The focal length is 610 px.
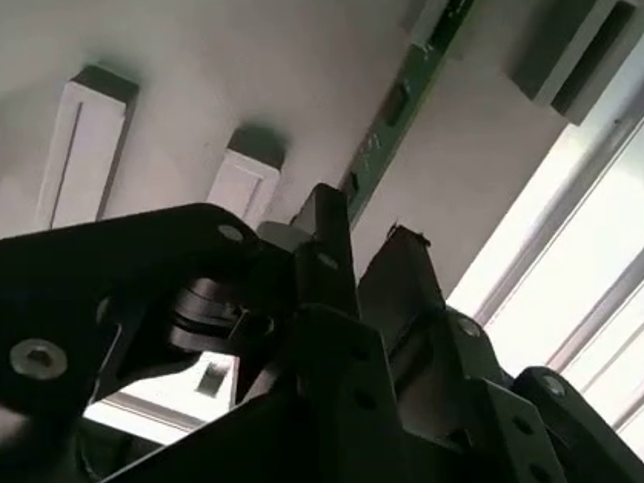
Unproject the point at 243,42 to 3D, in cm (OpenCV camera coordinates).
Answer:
(-2.2, -5.6, 17.4)

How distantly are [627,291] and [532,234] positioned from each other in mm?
45

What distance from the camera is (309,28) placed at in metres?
0.17

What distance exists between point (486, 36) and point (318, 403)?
0.13 m

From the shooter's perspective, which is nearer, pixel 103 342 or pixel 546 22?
pixel 103 342

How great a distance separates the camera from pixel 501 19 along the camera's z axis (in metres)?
0.17

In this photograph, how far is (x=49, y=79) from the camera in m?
0.18

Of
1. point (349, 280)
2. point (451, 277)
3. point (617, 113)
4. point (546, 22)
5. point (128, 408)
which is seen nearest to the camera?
point (349, 280)

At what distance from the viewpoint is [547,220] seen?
0.676ft

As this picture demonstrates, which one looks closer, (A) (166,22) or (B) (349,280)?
(B) (349,280)

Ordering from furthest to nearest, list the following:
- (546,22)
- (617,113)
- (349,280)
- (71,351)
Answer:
(617,113)
(546,22)
(349,280)
(71,351)

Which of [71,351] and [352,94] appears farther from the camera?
[352,94]

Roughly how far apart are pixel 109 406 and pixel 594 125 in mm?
214

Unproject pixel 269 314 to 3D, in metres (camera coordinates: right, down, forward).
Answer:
(-0.009, 0.013, 0.110)

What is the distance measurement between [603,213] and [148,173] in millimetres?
150

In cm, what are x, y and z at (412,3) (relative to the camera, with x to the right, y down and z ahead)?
(2.5, -6.5, 16.9)

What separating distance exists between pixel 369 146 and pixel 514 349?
10.6 centimetres

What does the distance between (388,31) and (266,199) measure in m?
0.06

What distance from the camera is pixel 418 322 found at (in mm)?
126

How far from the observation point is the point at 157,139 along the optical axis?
18.9 cm

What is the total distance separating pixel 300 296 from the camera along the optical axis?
0.11m

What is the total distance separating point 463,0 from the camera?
149mm

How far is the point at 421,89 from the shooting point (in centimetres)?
16.0
